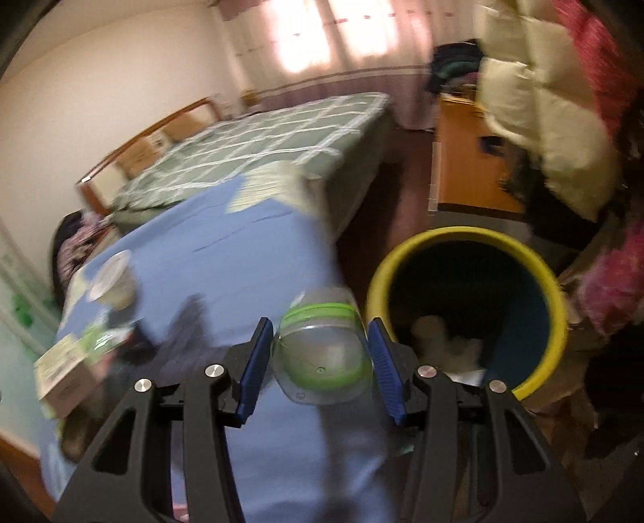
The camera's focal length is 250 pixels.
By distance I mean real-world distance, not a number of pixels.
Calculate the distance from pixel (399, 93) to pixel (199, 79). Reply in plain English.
Looks like 2.39 m.
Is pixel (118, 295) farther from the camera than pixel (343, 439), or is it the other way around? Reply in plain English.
Pixel (118, 295) lies farther out.
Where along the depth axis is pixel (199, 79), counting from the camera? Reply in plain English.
Its depth is about 2.16 m.
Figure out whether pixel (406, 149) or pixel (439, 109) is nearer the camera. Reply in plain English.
I'd say pixel (439, 109).
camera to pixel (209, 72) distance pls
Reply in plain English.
I'd say 2.24 m.
